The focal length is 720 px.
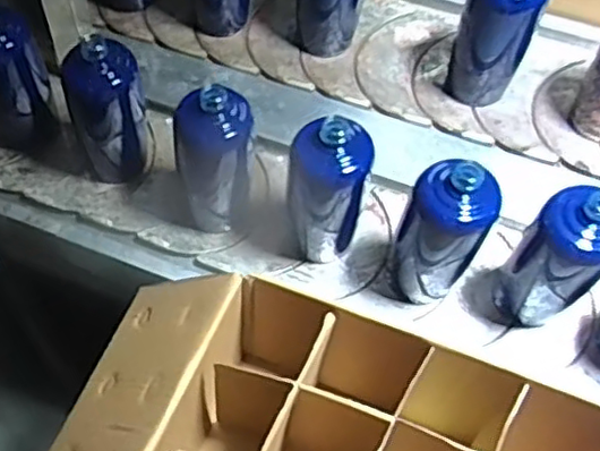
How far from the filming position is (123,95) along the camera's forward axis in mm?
783

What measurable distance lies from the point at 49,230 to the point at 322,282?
0.321 metres

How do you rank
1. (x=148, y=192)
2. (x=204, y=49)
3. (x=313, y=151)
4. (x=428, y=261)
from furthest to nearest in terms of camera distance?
(x=204, y=49), (x=148, y=192), (x=428, y=261), (x=313, y=151)

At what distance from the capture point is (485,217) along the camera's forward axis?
0.716m

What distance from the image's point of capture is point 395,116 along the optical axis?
37.67 inches

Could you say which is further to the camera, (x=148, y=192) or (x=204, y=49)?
(x=204, y=49)

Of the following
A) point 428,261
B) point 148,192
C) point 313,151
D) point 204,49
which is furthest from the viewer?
point 204,49

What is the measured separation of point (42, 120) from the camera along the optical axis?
877 mm

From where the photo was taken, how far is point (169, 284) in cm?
78.6

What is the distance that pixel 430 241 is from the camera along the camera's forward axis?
77.5cm

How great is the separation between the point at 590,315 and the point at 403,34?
0.442m

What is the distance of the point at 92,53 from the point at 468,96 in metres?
0.486

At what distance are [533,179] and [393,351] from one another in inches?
12.89

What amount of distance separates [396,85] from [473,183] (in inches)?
12.83

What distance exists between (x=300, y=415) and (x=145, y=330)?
192mm

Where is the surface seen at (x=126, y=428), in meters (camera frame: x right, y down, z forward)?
(-0.161, 0.188, 0.639)

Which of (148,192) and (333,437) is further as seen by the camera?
(148,192)

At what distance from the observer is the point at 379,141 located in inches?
36.29

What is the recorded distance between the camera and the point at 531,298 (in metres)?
0.809

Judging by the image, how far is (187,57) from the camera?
3.223ft

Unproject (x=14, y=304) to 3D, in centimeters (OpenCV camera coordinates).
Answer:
(-47.4, 12.8, 114.1)

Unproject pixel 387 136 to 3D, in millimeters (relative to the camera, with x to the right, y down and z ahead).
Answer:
(101, -102, 928)
